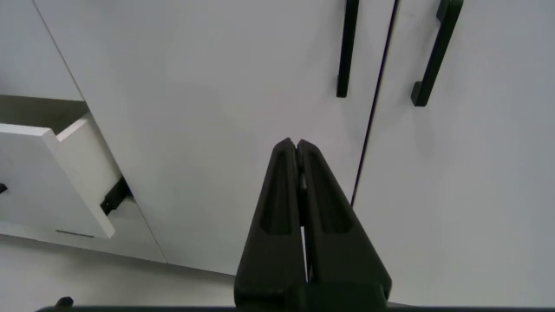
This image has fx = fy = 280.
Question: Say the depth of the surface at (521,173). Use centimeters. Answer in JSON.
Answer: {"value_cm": 33.4}

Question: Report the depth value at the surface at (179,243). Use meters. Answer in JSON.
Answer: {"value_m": 0.588}

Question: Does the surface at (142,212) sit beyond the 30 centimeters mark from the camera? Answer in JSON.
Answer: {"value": true}

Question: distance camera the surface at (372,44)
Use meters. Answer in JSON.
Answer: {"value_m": 0.273}

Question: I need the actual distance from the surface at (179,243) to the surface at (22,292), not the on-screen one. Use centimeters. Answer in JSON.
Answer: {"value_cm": 50.5}

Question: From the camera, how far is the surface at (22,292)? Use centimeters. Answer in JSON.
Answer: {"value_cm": 72.6}

